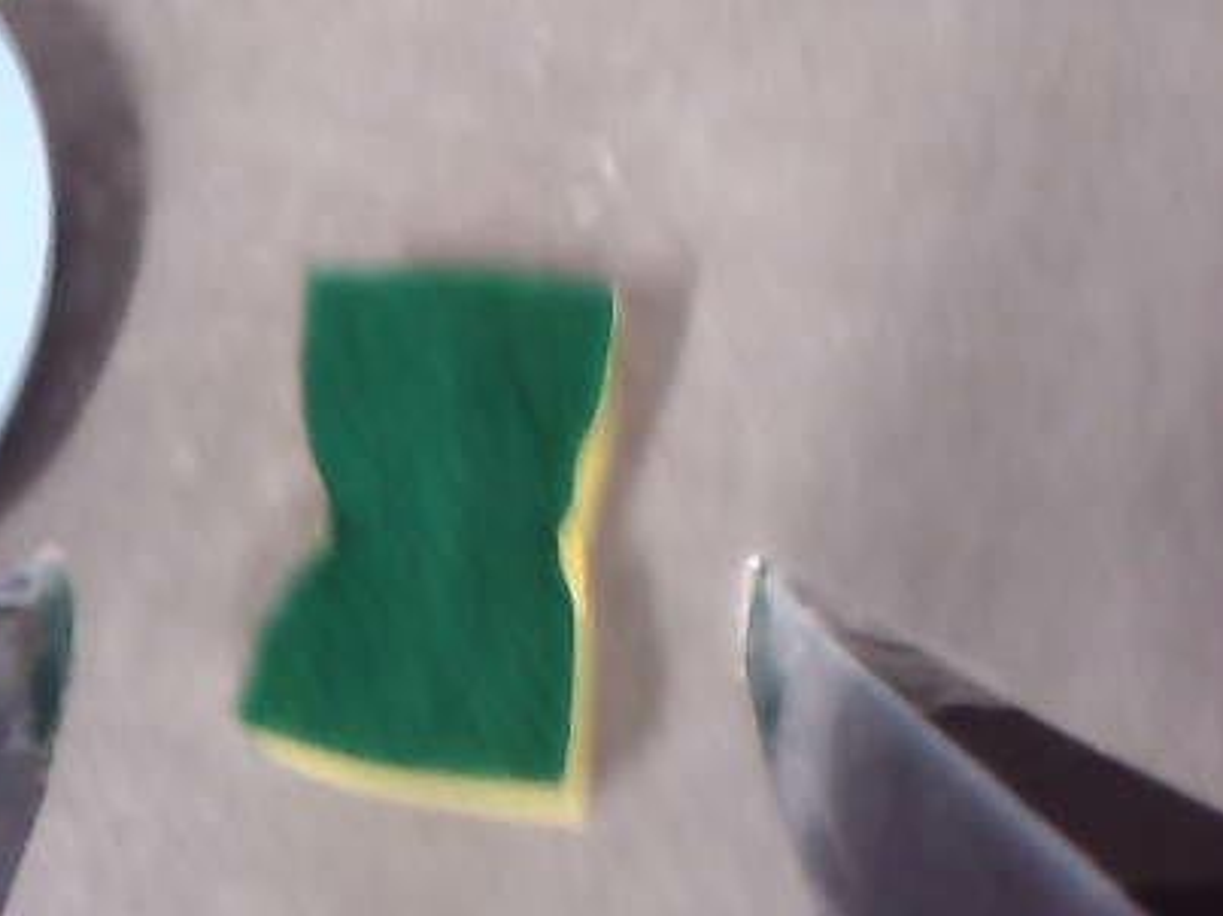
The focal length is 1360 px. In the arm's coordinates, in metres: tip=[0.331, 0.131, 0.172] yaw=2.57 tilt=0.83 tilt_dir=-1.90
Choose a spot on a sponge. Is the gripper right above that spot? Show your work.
Sponge: at (426, 647)
Going straight down, the gripper lands at: (585, 768)
Gap right in the image ≈ -0.028 m
Gap up in the image ≈ 0.021 m
Image right, in the arm's axes = (cos(yaw), sin(yaw)) = (cos(2.57), sin(2.57)) = (-0.841, 0.541)
Image up, in the arm's axes = (-sin(yaw), cos(yaw)) = (-0.541, -0.841)
Move = gap right × image right + gap up × image up = -0.028 × (-0.841, 0.541) + 0.021 × (-0.541, -0.841) = (0.012, -0.033) m
Target = tip + move = (0.331, 0.131) + (0.012, -0.033) = (0.343, 0.098) m
Distance to move = √(0.012² + (-0.033)²) = 0.035 m
Lined up (within 0.02 m)? 0.035 ≥ 0.02, so no
